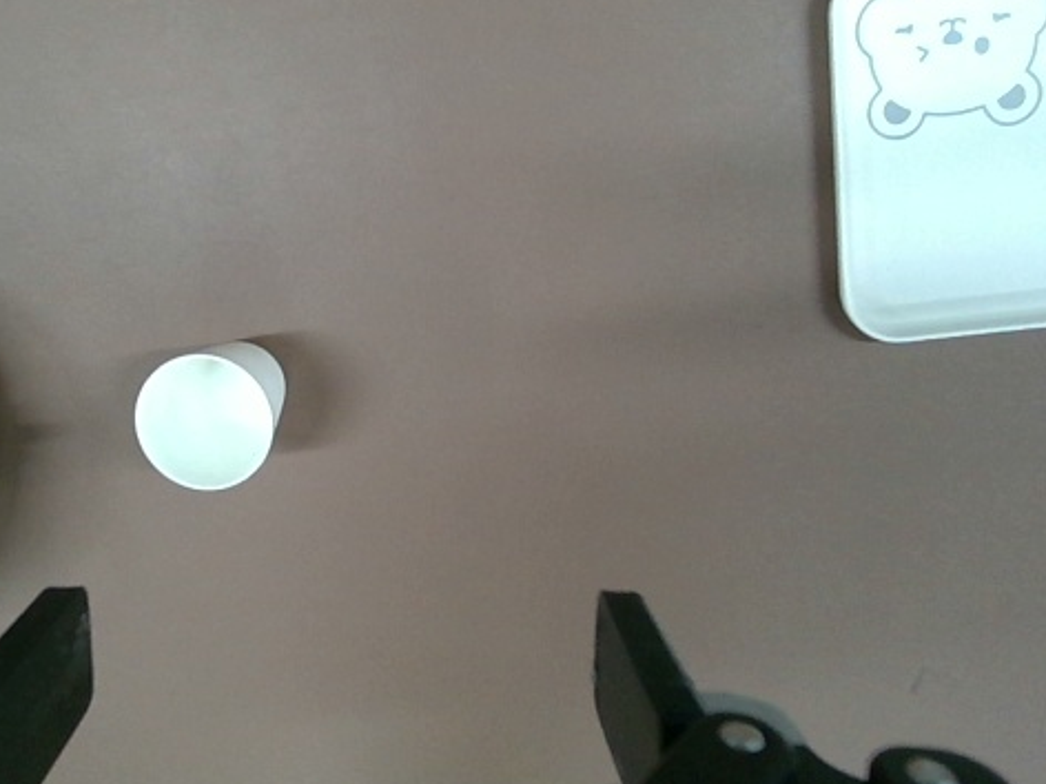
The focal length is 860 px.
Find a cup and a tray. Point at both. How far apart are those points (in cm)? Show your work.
Cup: pixel (209, 404), depth ≈ 46.2 cm
Tray: pixel (962, 38), depth ≈ 48.1 cm
Offset across the image ≈ 46.7 cm
Depth offset = 48.1 - 46.2 = 1.9 cm
Straight-line distance = √(offset across the image² + depth offset²) = √(46.7² + 1.9²) = 46.7 cm
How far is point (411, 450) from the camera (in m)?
0.548
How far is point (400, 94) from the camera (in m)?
0.508
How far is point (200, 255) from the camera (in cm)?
53.4
